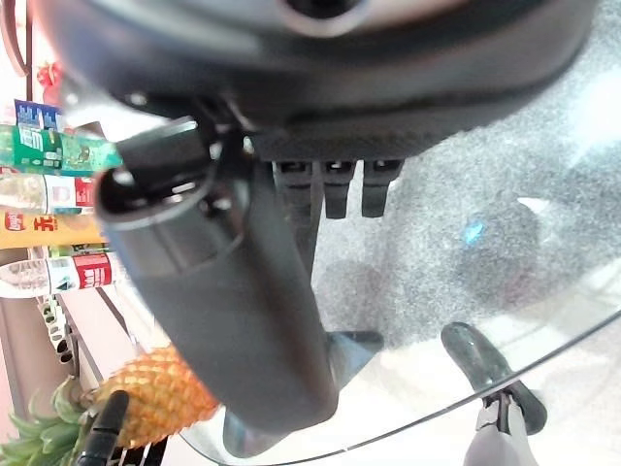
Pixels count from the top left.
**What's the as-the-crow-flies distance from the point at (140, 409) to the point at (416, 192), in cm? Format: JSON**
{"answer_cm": 44.7}

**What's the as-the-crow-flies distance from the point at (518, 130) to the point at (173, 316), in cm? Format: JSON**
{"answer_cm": 48.1}

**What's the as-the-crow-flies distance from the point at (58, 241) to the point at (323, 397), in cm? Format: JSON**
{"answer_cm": 51.0}

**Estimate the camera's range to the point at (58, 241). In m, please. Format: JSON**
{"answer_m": 0.432}

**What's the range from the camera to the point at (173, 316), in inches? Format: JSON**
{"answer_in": 2.4}

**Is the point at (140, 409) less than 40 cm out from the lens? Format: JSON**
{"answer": true}

